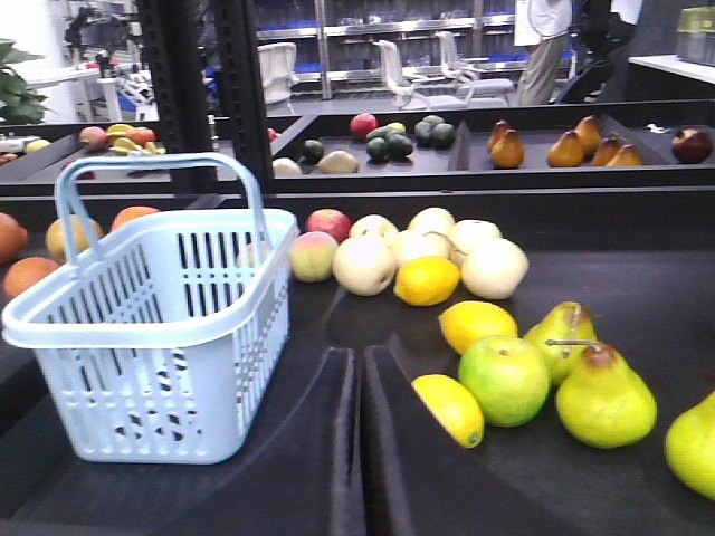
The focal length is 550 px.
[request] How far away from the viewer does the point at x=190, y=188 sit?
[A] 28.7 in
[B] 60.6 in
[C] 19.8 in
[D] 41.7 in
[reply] D
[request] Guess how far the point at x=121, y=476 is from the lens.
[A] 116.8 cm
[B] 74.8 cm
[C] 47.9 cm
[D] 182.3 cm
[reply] C
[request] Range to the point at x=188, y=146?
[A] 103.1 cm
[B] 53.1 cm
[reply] A
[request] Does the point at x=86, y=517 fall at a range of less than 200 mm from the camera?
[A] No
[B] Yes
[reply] A
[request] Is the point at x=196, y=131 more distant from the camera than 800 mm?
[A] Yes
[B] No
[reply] A
